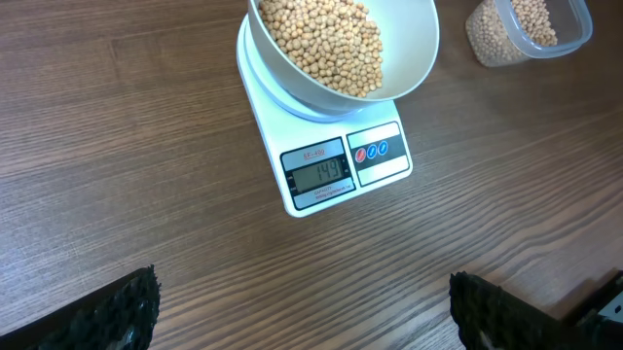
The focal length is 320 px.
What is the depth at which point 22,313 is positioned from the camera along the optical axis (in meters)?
0.221

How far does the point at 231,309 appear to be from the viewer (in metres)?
0.270

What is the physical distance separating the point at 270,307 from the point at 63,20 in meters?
0.303

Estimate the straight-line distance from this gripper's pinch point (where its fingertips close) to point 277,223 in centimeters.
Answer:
20.5

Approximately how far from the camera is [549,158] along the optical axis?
0.456 metres

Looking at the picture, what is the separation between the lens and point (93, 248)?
242 millimetres

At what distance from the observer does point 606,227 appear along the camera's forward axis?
0.478m

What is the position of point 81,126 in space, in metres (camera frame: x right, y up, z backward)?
(-0.188, 0.040, -0.254)

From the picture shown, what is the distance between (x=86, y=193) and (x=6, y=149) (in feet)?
0.205

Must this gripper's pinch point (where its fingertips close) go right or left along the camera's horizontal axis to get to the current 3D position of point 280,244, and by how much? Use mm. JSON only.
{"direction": "left", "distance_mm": 29}

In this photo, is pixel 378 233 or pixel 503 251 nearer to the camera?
pixel 378 233

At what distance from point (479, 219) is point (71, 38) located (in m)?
0.460

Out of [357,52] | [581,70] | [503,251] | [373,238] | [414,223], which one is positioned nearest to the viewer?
[357,52]

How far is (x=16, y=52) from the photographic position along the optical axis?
24.8 cm

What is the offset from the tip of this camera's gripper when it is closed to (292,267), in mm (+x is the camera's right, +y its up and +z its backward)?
(-18, -52, -200)

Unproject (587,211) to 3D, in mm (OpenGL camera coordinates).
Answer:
(411, -53, -468)

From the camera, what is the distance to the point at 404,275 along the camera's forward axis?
13.24 inches

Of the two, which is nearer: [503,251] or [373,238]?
[373,238]

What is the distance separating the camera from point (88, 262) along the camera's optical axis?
0.786 ft

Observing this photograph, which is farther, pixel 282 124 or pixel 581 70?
pixel 581 70

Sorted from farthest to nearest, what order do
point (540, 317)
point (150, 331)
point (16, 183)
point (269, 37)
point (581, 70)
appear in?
point (581, 70) → point (16, 183) → point (269, 37) → point (150, 331) → point (540, 317)

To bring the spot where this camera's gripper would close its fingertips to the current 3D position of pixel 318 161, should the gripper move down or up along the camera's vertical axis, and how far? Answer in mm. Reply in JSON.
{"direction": "up", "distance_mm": 47}

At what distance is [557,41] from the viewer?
1.474 feet

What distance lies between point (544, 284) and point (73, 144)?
54.7cm

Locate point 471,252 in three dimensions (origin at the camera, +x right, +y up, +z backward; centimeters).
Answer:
(18.9, -9.1, -37.5)

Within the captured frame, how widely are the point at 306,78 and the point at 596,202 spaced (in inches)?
20.49

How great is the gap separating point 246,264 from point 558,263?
42.0 cm
